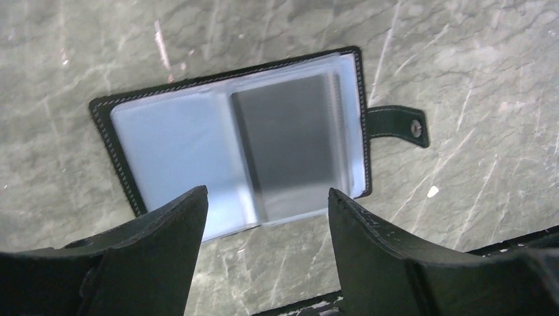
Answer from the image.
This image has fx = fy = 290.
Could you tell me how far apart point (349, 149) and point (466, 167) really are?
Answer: 4.3 inches
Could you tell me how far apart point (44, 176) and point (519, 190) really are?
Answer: 14.0 inches
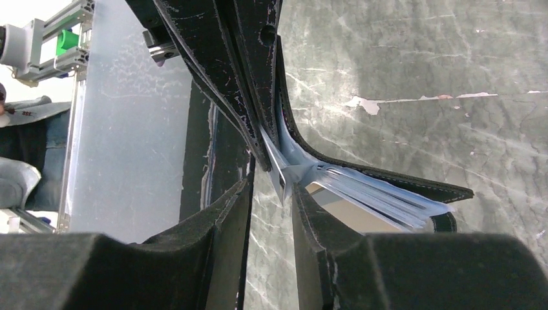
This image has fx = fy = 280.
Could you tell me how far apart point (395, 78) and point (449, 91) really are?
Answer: 1.7 inches
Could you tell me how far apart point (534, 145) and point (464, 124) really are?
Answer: 1.7 inches
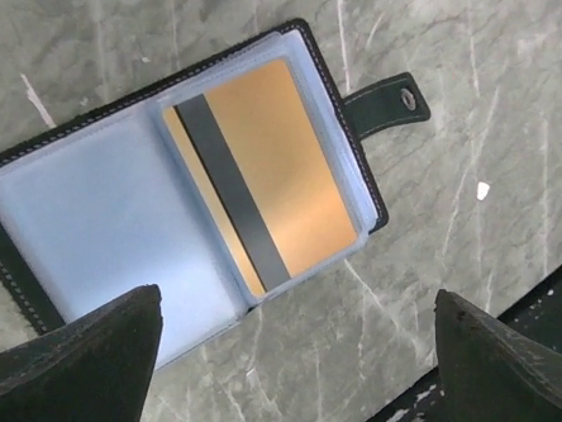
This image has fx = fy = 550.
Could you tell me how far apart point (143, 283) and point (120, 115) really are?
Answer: 2.5 inches
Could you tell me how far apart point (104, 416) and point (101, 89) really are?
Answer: 5.6 inches
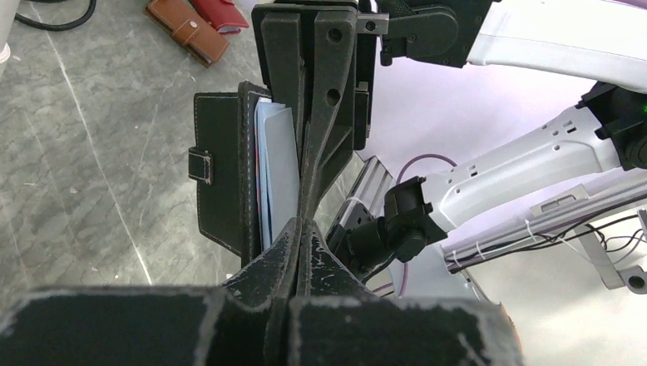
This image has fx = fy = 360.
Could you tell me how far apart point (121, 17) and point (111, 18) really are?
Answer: 0.6 inches
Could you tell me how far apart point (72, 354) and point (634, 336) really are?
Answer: 53.2 inches
